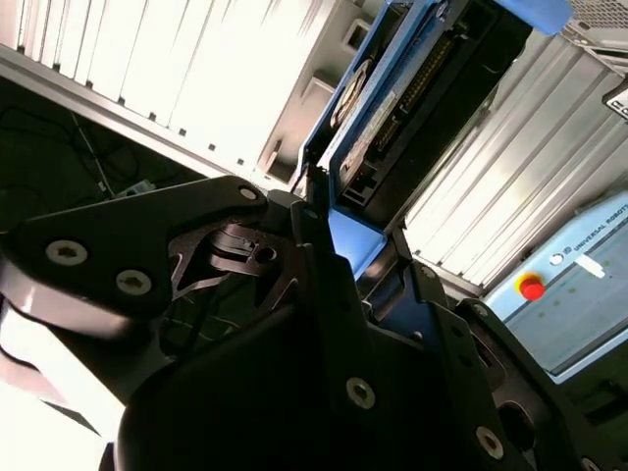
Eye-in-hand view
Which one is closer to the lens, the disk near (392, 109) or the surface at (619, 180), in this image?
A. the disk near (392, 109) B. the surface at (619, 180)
A
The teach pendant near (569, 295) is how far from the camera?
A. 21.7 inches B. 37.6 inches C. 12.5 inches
A
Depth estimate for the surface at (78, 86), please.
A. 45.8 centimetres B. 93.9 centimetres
A
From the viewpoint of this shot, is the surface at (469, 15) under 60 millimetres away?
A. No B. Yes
A
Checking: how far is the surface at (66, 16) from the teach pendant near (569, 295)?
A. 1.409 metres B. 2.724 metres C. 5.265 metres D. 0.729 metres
D
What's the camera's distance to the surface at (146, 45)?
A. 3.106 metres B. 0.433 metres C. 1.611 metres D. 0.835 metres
B
